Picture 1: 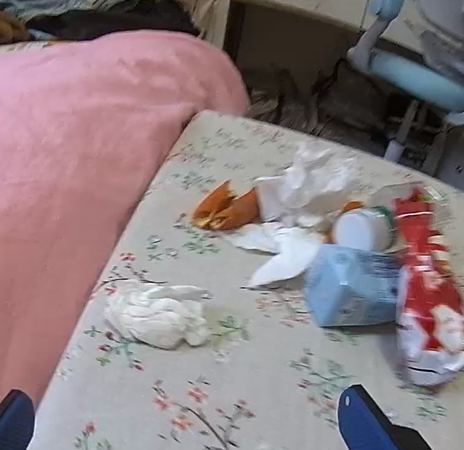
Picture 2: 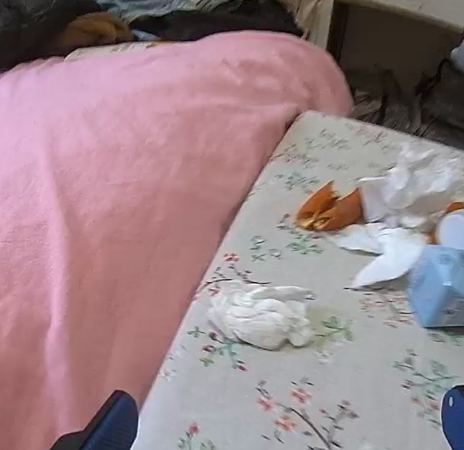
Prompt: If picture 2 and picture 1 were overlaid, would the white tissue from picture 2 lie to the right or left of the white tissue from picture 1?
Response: Right

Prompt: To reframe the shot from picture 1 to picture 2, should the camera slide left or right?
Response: Left

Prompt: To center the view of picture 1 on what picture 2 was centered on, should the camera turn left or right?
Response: Left

